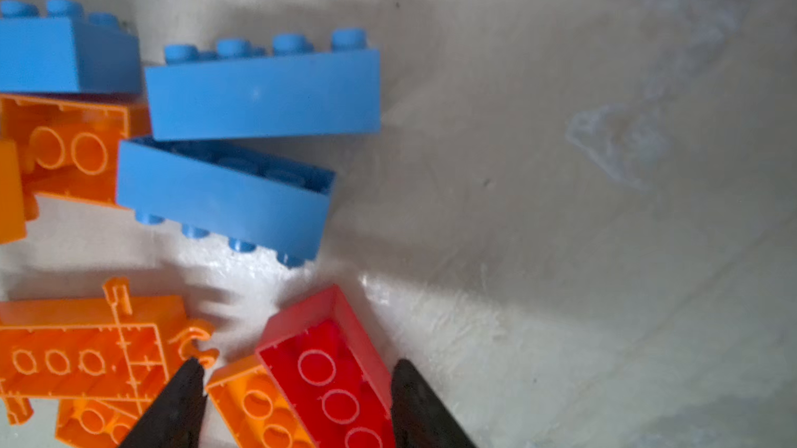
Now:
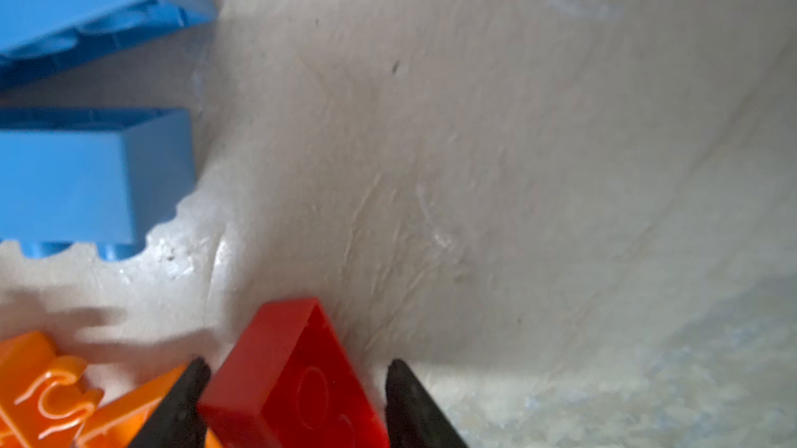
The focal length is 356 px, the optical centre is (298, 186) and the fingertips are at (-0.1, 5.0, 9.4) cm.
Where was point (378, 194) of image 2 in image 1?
[453, 262]
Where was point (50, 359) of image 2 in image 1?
[185, 317]
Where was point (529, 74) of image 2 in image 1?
[578, 210]
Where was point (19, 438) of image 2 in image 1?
[164, 369]
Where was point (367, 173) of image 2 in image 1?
[449, 246]
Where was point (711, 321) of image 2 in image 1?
[680, 418]
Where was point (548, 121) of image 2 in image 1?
[584, 243]
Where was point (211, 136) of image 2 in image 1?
[347, 194]
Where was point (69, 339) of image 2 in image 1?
[194, 307]
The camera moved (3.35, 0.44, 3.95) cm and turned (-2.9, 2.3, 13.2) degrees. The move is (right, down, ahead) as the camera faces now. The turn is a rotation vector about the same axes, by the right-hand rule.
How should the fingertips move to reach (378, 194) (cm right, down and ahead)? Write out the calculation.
In image 1: (453, 262)
Lens distortion: small
With the camera's turn undone = (453, 262) rotated by (2.9, -2.3, -13.2) degrees = (446, 208)
Disparity in x = 446 - 378 = 68 px
Pixels from centre = 446 - 298 = 148 px
Depth = (focal length · move right - pixels from centre · move ahead) / disparity = (356 · 3.35 - 148 · 3.95) / 68 = (1192.6 - 584.6) / 68 = 608 / 68 = 8.9 cm
Right of the camera = (x - centre x) · depth / focal length = (378 - 298) · 8.9 / 356 = 2.0 cm
Down from the camera = (y - centre y) · depth / focal length = (194 - 186) · 8.9 / 356 = 0.2 cm
Offset = (right, down, depth) - fingertips = (2.0, 0.2, 8.9) - (-0.1, 5.0, 9.4) = (2.1, -4.8, -0.5) cm
Between the fingers? no
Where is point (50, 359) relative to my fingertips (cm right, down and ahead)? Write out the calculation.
In image 1: (185, 317)
Lens distortion: small
With the camera's turn undone = (185, 317) rotated by (2.9, -2.3, -13.2) degrees = (202, 322)
Disparity in x = 202 - 50 = 152 px
Pixels from centre = 202 - 298 = -96 px
Depth = (focal length · move right - pixels from centre · move ahead) / disparity = (356 · 3.35 - (-96) · 3.95) / 152 = (1192.6 - (-379.2)) / 152 = 1571.8 / 152 = 10.3 cm
Right of the camera ≈ -7.2 cm
Down from the camera ≈ 4.7 cm
Offset = (right, down, depth) - fingertips = (-7.2, 4.7, 10.3) - (-0.1, 5.0, 9.4) = (-7.1, -0.3, 0.9) cm
Between the fingers? no
